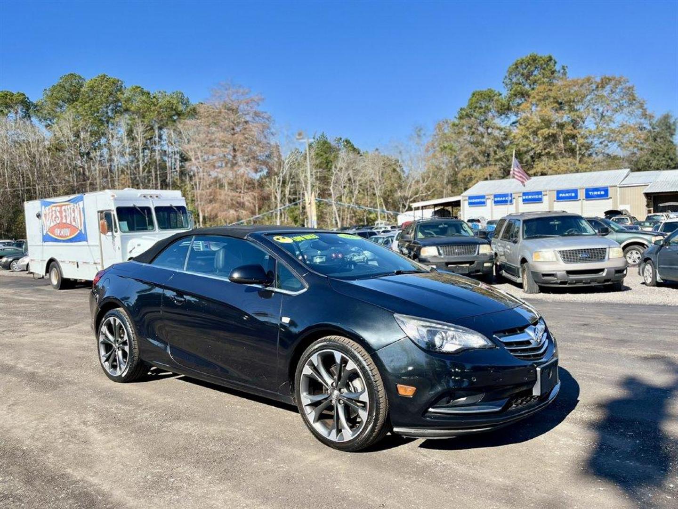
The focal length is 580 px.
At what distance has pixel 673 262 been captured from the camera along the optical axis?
1186 cm

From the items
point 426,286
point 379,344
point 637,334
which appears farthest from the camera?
point 637,334

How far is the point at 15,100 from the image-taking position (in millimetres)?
73125

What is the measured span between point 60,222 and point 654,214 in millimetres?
34440

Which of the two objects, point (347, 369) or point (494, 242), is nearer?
point (347, 369)

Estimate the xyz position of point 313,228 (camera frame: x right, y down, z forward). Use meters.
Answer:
(-0.25, -0.25, 5.64)

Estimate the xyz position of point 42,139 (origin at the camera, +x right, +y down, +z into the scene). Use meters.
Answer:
(-31.83, -12.31, 62.47)

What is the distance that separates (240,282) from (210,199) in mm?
52113

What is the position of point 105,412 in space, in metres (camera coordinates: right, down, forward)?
(-1.96, 1.33, 4.90)

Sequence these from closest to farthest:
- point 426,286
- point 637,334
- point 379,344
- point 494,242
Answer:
point 379,344
point 426,286
point 637,334
point 494,242

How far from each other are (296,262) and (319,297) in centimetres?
48

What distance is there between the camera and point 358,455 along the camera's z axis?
3838 millimetres

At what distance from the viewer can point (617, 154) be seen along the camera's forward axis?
225ft

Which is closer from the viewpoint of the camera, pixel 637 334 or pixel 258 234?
pixel 258 234

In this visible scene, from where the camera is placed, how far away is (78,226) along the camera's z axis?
16.7 metres

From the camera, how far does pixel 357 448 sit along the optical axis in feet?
12.5

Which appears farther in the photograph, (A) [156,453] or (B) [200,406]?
(B) [200,406]

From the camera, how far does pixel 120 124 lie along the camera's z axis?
6994cm

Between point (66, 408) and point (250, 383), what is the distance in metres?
1.80

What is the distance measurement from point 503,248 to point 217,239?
10284mm

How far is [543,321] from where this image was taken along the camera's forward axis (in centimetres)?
434

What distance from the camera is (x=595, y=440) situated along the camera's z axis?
13.0 feet

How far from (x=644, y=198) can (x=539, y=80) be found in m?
33.6
